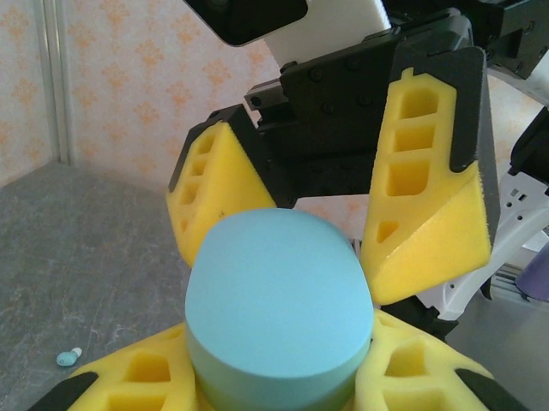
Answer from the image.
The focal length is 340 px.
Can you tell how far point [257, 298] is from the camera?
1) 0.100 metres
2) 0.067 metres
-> 2) 0.067 metres
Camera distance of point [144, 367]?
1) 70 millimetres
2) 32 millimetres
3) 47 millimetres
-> 1) 70 millimetres
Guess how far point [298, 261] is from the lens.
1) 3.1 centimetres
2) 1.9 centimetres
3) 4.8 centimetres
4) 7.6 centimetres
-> 4) 7.6 centimetres
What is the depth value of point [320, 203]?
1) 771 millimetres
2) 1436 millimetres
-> 1) 771 millimetres
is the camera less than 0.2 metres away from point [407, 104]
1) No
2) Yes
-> 2) Yes
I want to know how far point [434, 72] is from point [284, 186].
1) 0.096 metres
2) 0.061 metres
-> 1) 0.096 metres
